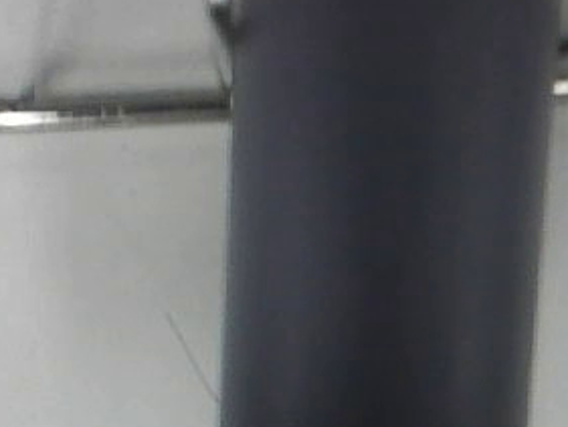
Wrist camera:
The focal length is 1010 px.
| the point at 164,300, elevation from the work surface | 0.0 centimetres |
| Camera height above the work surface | 19.0 centimetres |
